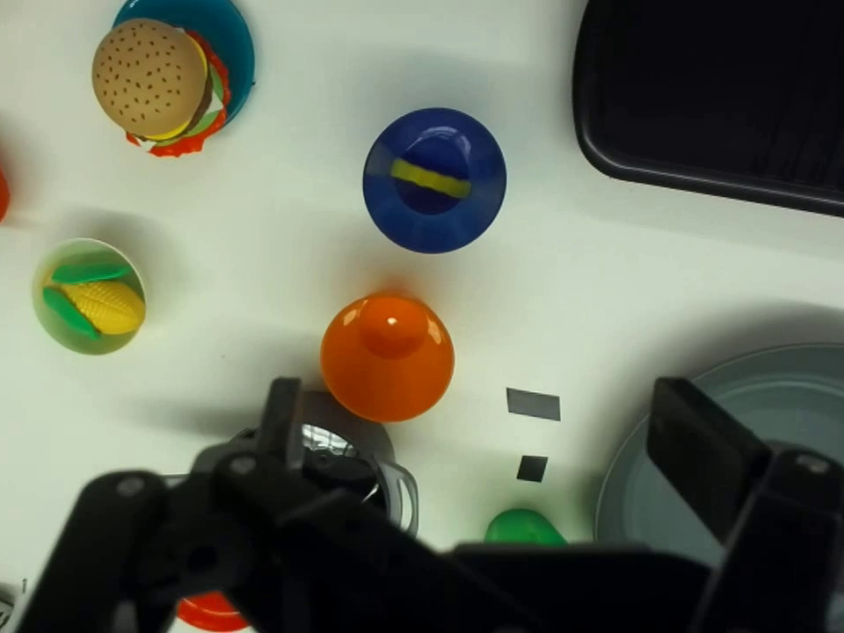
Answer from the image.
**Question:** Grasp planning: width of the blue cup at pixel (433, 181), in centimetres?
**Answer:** Best guess: 7.9 centimetres.

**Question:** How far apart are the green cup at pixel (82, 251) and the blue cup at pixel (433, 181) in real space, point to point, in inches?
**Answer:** About 9.4 inches apart.

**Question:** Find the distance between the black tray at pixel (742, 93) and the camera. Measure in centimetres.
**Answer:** Depth: 38.7 centimetres.

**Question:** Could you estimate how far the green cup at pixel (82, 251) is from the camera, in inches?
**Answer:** 17.2 inches, roughly.

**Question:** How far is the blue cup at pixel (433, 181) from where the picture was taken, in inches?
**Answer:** It's about 16.1 inches away.

